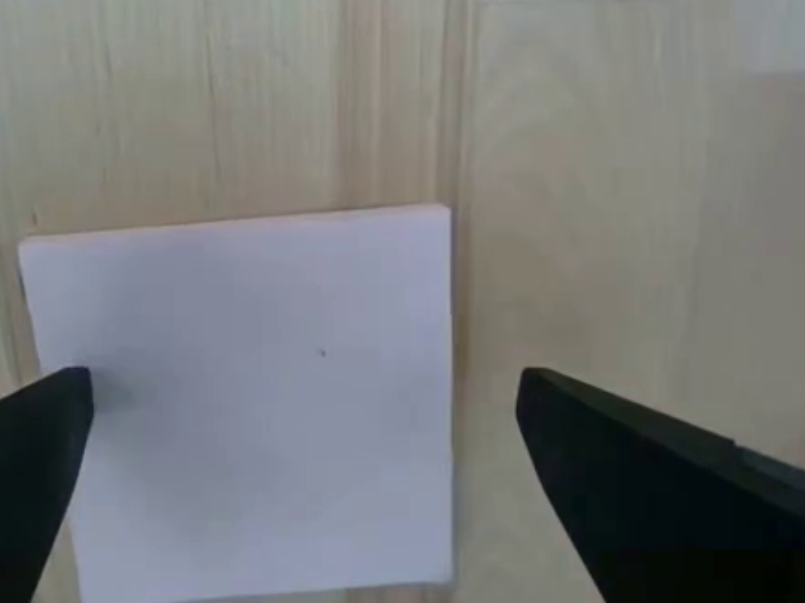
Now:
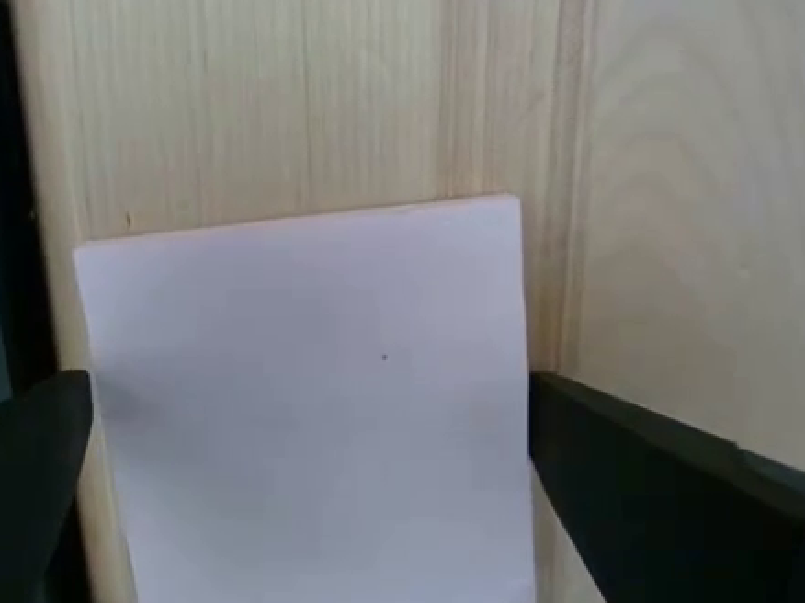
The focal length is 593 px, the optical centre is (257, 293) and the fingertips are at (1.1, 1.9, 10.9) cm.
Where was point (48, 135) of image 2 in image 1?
out of view
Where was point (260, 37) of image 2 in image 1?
[164, 40]
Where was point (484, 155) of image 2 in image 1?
[380, 155]
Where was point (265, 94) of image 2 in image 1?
[171, 95]
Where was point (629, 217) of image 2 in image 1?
[508, 211]
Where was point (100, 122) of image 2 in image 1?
[2, 119]
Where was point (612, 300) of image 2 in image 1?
[493, 286]
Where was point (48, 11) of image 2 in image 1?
out of view
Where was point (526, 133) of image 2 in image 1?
[418, 135]
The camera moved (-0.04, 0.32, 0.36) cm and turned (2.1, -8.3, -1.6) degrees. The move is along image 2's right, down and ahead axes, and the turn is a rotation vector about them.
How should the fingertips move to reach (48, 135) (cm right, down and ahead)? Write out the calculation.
Same point in image 1: out of view, so can't triangulate
Depth ≈ 10.1 cm
Right of the camera = (x - centre x) · depth / focal length = (48 - 257) · 10.1 / 593 = -3.6 cm
Down from the camera = (y - centre y) · depth / focal length = (135 - 293) · 10.1 / 593 = -2.7 cm
Offset = (right, down, depth) - fingertips = (-3.6, -2.7, 10.1) - (1.1, 1.9, 10.9) = (-4.7, -4.6, -0.8) cm
Between the fingers? no
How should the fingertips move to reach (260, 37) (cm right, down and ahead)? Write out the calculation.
Same point in image 1: (164, 40)
Lens distortion: small
Corrected for the turn = (164, 40) rotated by (-2.1, 8.3, 1.6) degrees = (258, 67)
Shift in y = 67 - 37 = 30 px
Pixels from centre = 67 - 293 = -226 px
Depth = (focal length · move down - pixels from centre · move ahead) / shift = (593 · 0.32 - (-226) · 0.36) / 30 = (189.76 - (-81.36)) / 30 = 271.12 / 30 = 9.0 cm
Right of the camera = (x - centre x) · depth / focal length = (260 - 257) · 9.0 / 593 = 0.0 cm
Down from the camera = (y - centre y) · depth / focal length = (37 - 293) · 9.0 / 593 = -3.9 cm
Offset = (right, down, depth) - fingertips = (0.0, -3.9, 9.0) - (1.1, 1.9, 10.9) = (-1.1, -5.8, -1.9) cm
Between the fingers? no
